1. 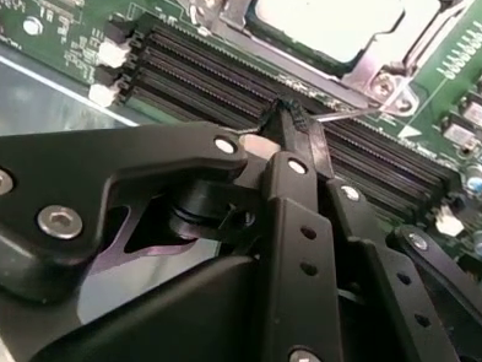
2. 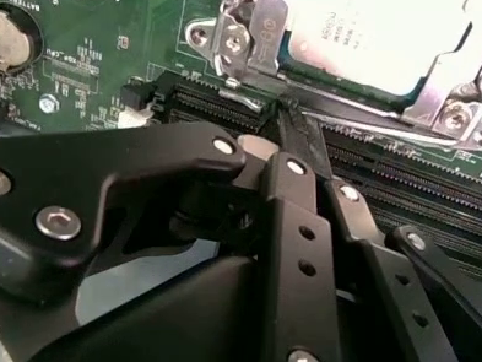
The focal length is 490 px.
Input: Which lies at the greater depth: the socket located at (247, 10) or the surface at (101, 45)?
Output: Looking at the socket located at (247, 10) and the surface at (101, 45), the one further back is the surface at (101, 45).
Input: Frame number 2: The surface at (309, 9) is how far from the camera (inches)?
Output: The photo places the surface at (309, 9) at a depth of 5.2 in.
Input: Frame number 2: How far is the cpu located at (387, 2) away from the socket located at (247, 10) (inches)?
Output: The distance from the cpu located at (387, 2) to the socket located at (247, 10) is 1.6 in.
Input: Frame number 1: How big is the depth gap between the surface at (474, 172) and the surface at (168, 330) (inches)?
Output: The difference in camera distance, the surface at (474, 172) minus the surface at (168, 330), is 4.8 in.
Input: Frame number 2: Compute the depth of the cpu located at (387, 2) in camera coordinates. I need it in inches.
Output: The distance between the lens and the cpu located at (387, 2) is 5.0 in.
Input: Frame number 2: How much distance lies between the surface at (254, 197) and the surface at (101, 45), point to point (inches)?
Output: The surface at (254, 197) and the surface at (101, 45) sit about 3.5 in from each other.
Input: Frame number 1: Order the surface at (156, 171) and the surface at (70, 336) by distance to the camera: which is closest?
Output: The nearer to the camera, of the surface at (156, 171) and the surface at (70, 336), is the surface at (70, 336).
